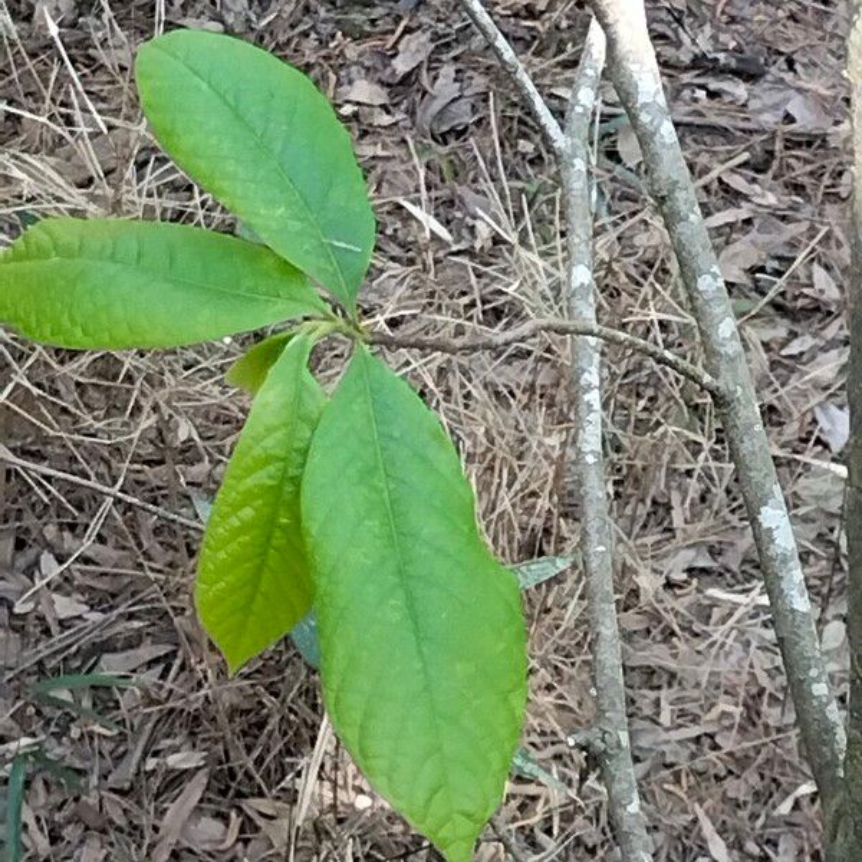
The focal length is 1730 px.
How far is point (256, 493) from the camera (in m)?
0.600
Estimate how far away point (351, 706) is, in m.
0.555
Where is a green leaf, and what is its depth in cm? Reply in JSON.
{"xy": [410, 609], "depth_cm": 56.4}
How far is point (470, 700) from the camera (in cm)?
56.0
